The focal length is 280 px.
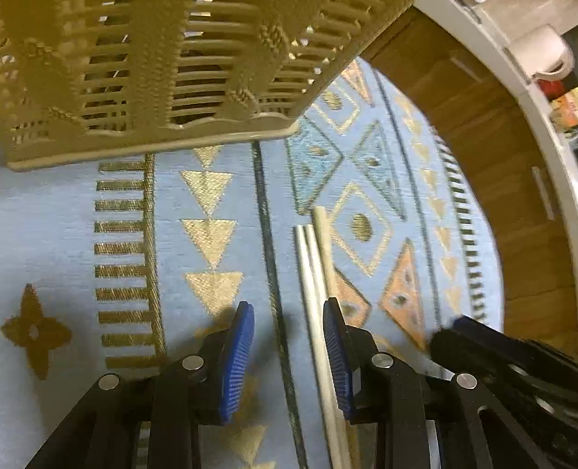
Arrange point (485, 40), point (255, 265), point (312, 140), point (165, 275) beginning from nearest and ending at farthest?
point (165, 275) < point (255, 265) < point (312, 140) < point (485, 40)

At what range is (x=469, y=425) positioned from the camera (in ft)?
0.16

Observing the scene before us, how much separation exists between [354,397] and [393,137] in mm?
211

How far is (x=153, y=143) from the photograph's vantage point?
128 mm

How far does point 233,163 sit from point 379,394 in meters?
0.13

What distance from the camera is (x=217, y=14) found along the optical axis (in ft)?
0.22

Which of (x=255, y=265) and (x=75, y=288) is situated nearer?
(x=75, y=288)

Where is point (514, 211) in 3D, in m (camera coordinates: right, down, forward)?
(0.613, -0.065, 0.585)

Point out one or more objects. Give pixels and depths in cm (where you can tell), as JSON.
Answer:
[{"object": "kettle", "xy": [543, 50]}, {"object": "tan slatted utensil basket", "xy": [152, 36], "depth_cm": 6.4}, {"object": "round blue patterned tablecloth", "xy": [38, 234]}]

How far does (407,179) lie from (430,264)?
7.1cm

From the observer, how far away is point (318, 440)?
0.13m

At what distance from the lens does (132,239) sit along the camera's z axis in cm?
12.1

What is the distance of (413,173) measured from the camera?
0.22 metres

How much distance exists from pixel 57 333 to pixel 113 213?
6.6 cm

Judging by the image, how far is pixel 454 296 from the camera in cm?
20.9

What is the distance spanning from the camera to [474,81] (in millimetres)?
471

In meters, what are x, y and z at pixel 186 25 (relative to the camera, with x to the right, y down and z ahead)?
(-0.031, -0.064, 0.064)

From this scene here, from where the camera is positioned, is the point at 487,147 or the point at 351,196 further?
the point at 487,147
